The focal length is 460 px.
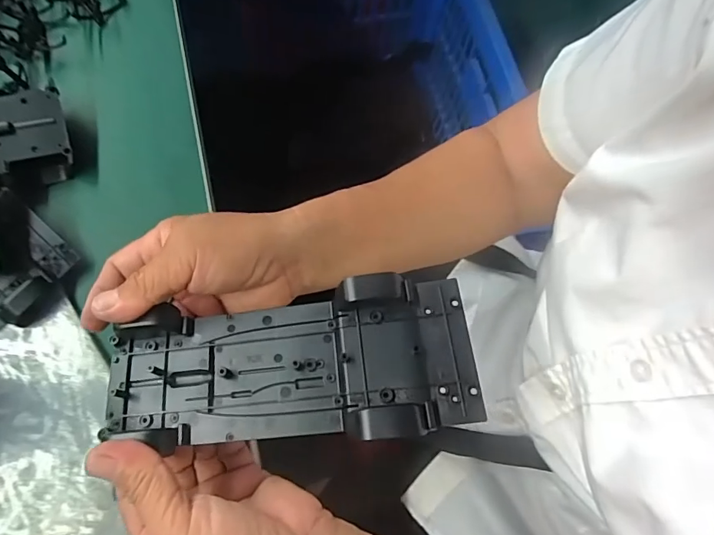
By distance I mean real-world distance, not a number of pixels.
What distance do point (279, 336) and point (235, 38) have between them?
989 mm

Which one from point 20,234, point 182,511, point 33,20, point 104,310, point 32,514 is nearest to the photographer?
point 182,511

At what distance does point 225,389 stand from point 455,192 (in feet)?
0.632

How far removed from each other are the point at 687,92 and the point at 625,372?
13.5cm

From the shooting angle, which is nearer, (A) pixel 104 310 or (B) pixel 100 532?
(A) pixel 104 310

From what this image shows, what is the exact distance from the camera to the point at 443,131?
1.165 metres

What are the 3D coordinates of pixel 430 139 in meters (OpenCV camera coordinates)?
(0.185, -0.328, 1.219)

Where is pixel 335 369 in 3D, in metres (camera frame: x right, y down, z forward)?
(-0.011, 0.053, 0.239)

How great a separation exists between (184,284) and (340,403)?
102 millimetres

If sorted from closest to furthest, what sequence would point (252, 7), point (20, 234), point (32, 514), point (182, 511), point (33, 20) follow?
point (182, 511) < point (32, 514) < point (20, 234) < point (33, 20) < point (252, 7)

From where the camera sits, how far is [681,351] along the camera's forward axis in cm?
22.5

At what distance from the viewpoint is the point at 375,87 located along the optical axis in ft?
3.905

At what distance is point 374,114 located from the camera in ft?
3.959

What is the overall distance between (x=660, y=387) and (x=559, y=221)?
4.87 inches

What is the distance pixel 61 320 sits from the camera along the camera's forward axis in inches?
11.95

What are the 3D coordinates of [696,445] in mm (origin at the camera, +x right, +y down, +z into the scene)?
(145, 77, 217)

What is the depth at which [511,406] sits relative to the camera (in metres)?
0.404

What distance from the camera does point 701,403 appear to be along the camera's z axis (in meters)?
0.219

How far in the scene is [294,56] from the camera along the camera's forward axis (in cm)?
110.6

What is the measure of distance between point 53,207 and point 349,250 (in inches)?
9.56

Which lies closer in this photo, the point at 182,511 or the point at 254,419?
the point at 182,511

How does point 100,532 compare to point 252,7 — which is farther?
point 252,7

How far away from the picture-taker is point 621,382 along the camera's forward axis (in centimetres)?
25.6
